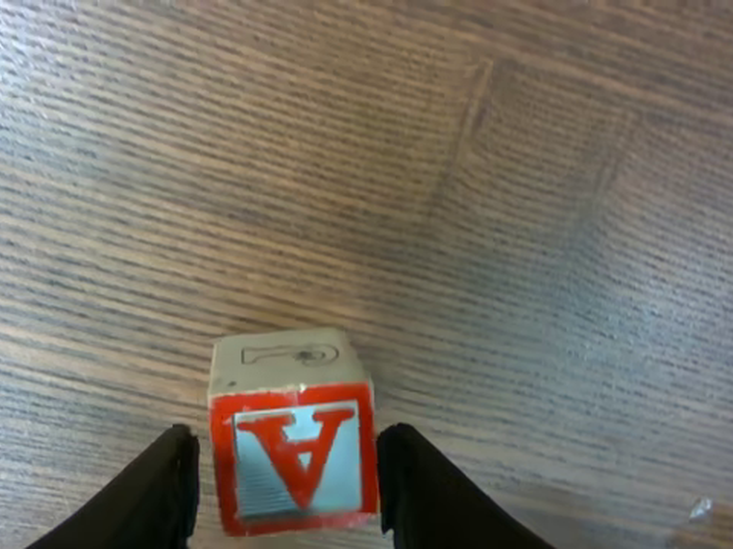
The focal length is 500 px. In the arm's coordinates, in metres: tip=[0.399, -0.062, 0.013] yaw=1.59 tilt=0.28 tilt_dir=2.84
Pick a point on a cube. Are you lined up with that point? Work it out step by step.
Cube: pixel (295, 467)
Where the gripper would land: (291, 451)
Error right in the picture ~ 0.000 m
Error up in the picture ~ 0.003 m
Picture right, in the arm's axes = (cos(yaw), sin(yaw)) = (cos(1.59), sin(1.59)) = (-0.019, 1.000)
Picture up, in the arm's axes = (-sin(yaw), cos(yaw)) = (-1.000, -0.019)
Move = error right * picture right + error up * picture up = 0.000 * (-0.019, 1.000) + 0.003 * (-1.000, -0.019) = (-0.003, 0.000) m
New position = tip + move = (0.399, -0.062) + (-0.003, 0.000) = (0.396, -0.062) m
Distance to move = sqrt((-0.003)**2 + 0.000**2) = 0.003 m
Lined up (within 0.02 m)? 0.003 < 0.02, so yes
